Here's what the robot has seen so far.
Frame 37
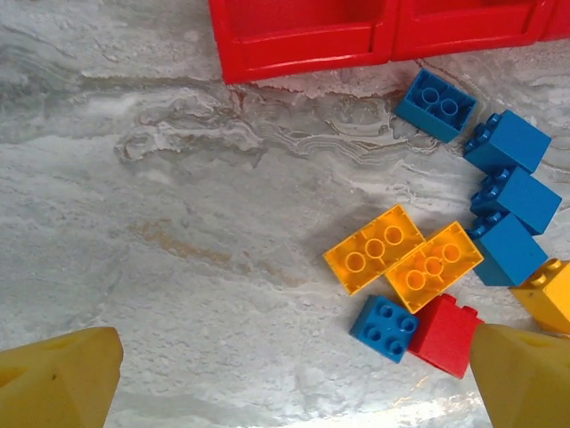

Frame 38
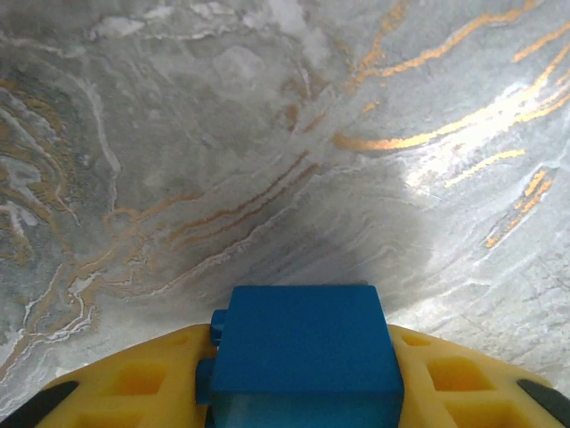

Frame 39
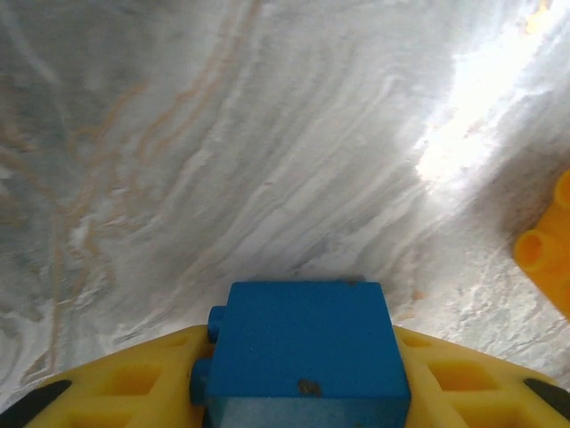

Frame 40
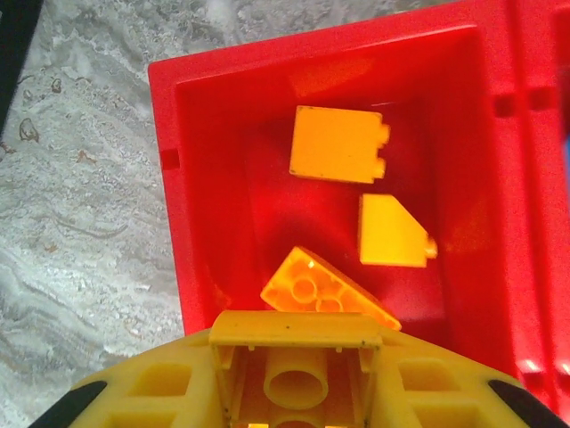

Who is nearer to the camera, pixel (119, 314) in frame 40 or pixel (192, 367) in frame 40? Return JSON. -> {"estimate": "pixel (192, 367) in frame 40"}
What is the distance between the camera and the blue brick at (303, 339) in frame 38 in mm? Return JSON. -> {"estimate_mm": 79}
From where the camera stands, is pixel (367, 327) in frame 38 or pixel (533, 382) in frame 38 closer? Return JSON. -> {"estimate": "pixel (533, 382) in frame 38"}
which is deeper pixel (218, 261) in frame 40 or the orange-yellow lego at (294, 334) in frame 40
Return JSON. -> {"estimate": "pixel (218, 261) in frame 40"}
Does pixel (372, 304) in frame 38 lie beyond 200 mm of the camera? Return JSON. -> {"estimate": false}
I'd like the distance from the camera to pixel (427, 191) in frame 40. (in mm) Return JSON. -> {"estimate_mm": 182}
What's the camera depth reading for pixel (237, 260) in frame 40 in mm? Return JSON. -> {"estimate_mm": 164}
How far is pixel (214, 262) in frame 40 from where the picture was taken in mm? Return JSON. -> {"estimate_mm": 137}
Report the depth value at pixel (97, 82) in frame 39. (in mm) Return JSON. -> {"estimate_mm": 70}
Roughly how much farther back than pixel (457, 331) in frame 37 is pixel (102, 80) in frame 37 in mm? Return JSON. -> {"estimate_mm": 42}
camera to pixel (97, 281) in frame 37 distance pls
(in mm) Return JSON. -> {"estimate_mm": 228}
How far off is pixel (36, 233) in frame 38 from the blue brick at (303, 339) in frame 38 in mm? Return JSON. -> {"estimate_mm": 71}
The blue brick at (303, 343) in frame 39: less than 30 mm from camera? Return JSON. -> {"estimate": false}
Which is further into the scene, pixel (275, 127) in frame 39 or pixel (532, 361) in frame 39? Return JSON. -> {"estimate": "pixel (532, 361) in frame 39"}
